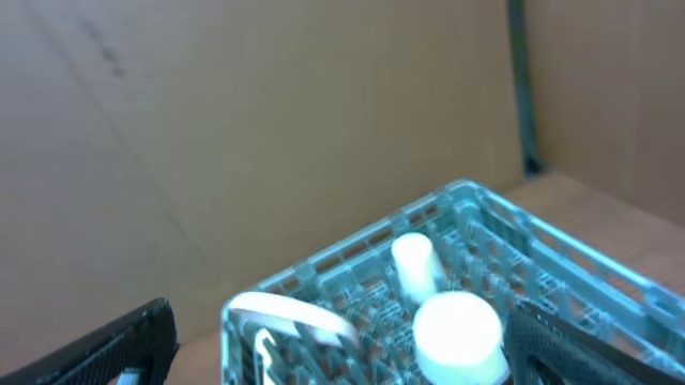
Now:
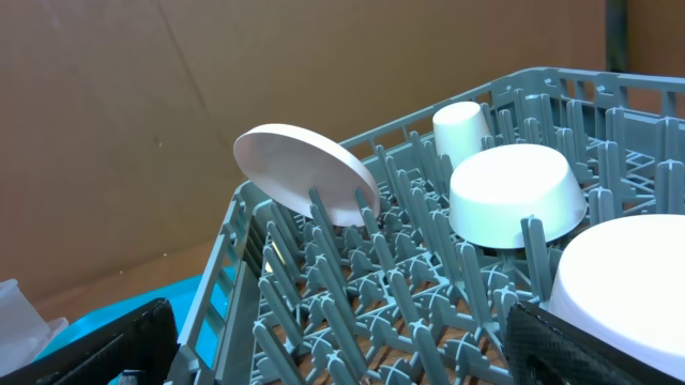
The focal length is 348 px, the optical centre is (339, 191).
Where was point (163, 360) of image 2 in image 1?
on the gripper
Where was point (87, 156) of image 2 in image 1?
[65, 288]
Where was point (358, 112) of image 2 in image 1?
[324, 222]
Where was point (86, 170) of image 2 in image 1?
[64, 300]
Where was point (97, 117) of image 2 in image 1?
[76, 253]
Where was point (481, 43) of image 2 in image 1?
[424, 158]
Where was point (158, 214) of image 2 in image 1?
hidden
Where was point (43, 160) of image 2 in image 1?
[16, 298]
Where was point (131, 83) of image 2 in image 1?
[110, 222]
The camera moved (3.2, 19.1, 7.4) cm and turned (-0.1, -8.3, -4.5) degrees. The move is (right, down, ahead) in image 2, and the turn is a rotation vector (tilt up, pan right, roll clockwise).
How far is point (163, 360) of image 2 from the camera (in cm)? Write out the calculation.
In image 1: it moves with the camera, so can't triangulate
Depth ≈ 8.8 cm
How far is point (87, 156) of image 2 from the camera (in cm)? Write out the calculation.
In image 1: (65, 288)
Lens distortion: small
Corrected for the turn = (65, 288) rotated by (0.1, 8.3, 4.5) degrees = (133, 260)
Shift in y = 260 − 156 = 104 px
Pixels from centre = 260 − 191 = 69 px
Depth = (focal length × move down − pixels from centre × move ahead) / shift = (348 × 19.1 − 69 × 7.4) / 104 = (6646.8 − 510.6) / 104 = 6136.2 / 104 = 59.0 cm
